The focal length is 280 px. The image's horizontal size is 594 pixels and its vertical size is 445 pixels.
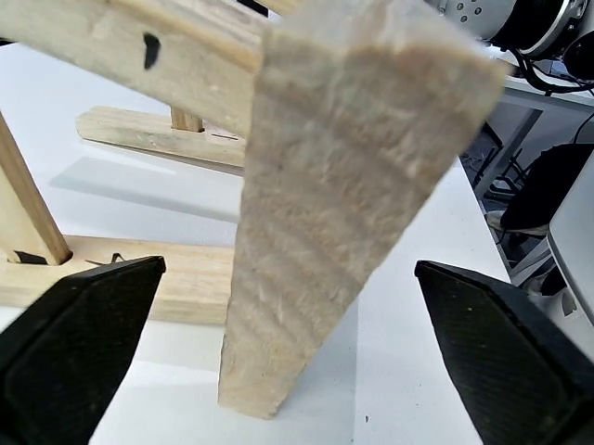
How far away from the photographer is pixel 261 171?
0.06 metres

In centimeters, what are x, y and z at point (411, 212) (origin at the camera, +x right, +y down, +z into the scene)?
(2.5, -0.6, 6.1)

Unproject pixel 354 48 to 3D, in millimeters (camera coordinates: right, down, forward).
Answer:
(6, -21, 30)

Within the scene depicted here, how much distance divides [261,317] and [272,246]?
0.079 ft

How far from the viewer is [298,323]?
3.37 inches

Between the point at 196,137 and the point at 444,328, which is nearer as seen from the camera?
the point at 444,328

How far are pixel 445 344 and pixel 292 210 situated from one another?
6.1 cm

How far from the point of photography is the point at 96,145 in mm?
247

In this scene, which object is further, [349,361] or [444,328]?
[349,361]

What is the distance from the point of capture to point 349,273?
0.250 ft

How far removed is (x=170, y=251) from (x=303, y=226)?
0.09m

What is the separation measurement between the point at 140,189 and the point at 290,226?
0.20 m

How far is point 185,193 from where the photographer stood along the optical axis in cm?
22.3

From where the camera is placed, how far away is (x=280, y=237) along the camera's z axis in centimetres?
6.8

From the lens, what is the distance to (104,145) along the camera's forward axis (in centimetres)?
24.8

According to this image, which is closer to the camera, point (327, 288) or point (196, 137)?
point (327, 288)

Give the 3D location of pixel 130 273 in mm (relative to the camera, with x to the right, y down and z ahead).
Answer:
(-48, 9, 81)

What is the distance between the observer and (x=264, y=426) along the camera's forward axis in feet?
0.40

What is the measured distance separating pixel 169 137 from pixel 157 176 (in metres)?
0.04

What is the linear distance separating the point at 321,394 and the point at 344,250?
96 mm

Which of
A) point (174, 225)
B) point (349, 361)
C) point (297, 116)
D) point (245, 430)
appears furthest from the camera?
point (174, 225)

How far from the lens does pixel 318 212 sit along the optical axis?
68mm

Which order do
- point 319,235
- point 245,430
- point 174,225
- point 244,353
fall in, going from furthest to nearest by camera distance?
1. point 174,225
2. point 245,430
3. point 244,353
4. point 319,235
